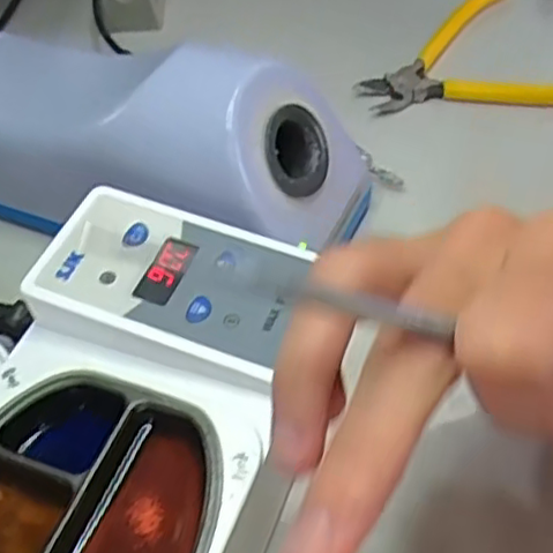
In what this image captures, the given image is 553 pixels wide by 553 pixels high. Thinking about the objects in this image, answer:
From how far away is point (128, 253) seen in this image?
280mm

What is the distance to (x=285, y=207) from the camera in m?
0.307

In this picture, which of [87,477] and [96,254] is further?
[96,254]

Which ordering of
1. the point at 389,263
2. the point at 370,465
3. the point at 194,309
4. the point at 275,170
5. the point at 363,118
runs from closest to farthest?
1. the point at 370,465
2. the point at 389,263
3. the point at 194,309
4. the point at 275,170
5. the point at 363,118

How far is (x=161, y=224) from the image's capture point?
28.9 cm

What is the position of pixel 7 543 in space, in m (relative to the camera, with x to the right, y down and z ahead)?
(-0.090, 0.089, 0.245)

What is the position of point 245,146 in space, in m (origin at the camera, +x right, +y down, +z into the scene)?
(-0.013, -0.053, 0.295)

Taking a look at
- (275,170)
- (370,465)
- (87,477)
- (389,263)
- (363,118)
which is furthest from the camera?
(363,118)

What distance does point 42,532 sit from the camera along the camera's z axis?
0.809 ft

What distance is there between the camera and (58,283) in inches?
10.73

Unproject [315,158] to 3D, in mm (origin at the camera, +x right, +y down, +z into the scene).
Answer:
(17, -52, 324)

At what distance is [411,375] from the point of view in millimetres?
162

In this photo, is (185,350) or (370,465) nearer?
(370,465)

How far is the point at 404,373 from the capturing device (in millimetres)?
163

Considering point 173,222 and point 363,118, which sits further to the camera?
point 363,118

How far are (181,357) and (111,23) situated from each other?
1.057 feet

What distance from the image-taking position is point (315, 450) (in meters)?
0.170

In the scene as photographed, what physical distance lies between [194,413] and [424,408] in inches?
4.31

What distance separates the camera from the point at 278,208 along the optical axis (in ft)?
0.999

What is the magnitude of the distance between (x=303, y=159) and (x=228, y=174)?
1.64 inches

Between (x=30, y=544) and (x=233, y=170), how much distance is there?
15.7cm

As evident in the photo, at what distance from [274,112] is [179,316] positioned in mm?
101

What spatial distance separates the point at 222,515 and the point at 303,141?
6.58 inches
